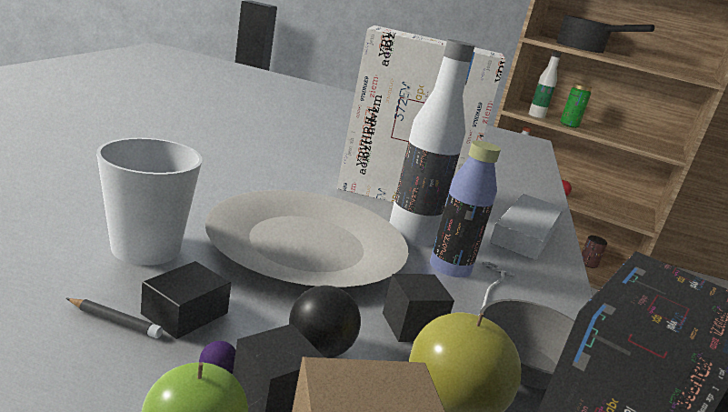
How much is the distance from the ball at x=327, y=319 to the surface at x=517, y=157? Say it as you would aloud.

Seventy-nine centimetres

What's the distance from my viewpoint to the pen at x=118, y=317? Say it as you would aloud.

Forty-four centimetres

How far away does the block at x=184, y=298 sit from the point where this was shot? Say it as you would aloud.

Forty-four centimetres

